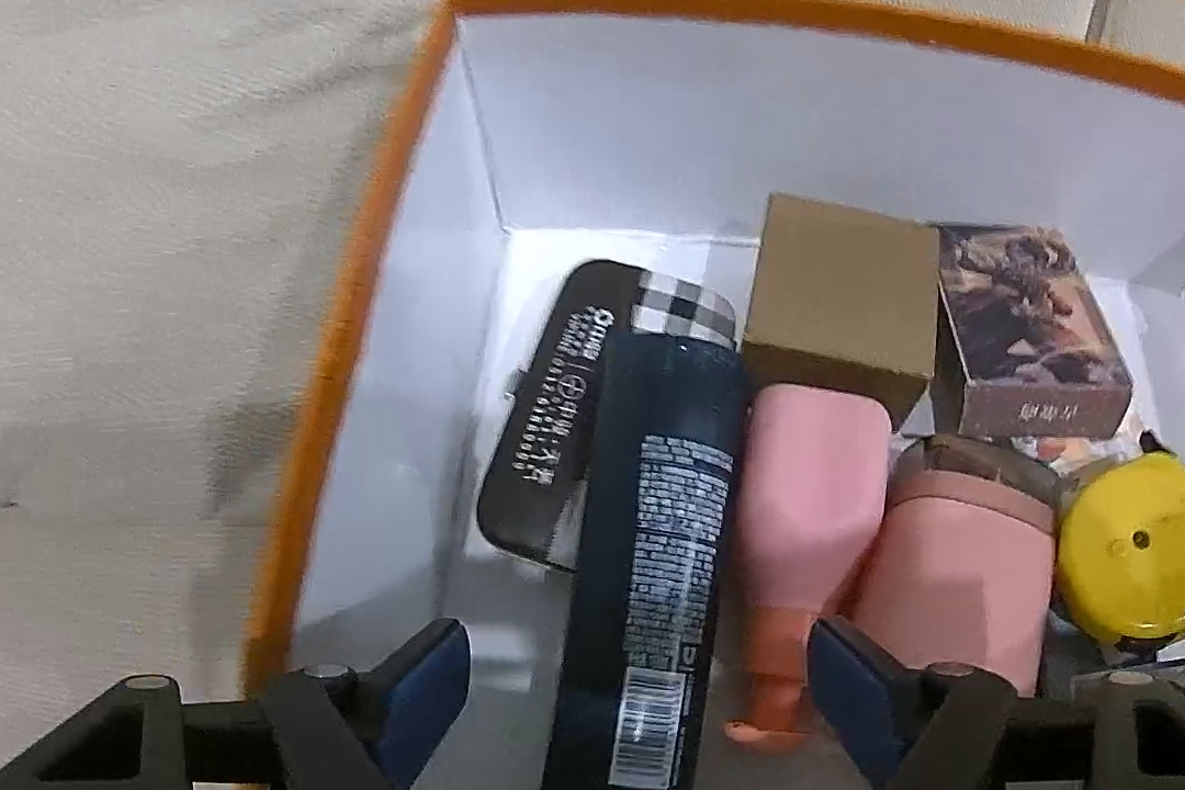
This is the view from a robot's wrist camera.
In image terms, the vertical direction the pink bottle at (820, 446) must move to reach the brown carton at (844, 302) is up.
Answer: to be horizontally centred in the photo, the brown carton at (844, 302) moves left.
